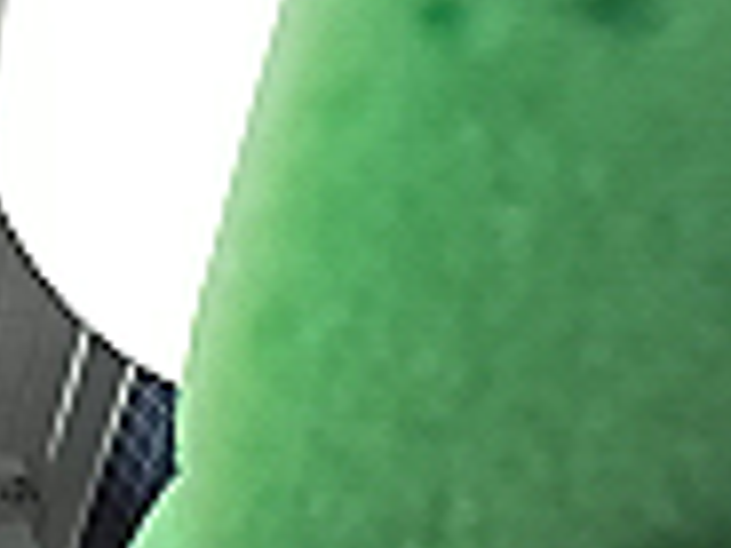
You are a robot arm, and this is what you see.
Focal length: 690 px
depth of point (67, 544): 1.220 m
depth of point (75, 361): 1.039 m
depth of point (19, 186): 0.472 m
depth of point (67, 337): 1.005 m
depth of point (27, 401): 1.001 m
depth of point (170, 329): 0.374 m
